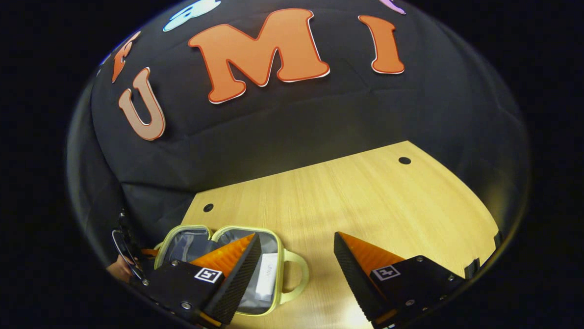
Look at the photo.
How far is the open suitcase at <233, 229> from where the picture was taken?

It's roughly 40.0 centimetres from the lens.

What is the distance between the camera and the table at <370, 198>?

45.3 centimetres or so.

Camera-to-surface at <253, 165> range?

Roughly 59.4 centimetres.

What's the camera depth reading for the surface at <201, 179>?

It's roughly 59.3 centimetres from the lens.

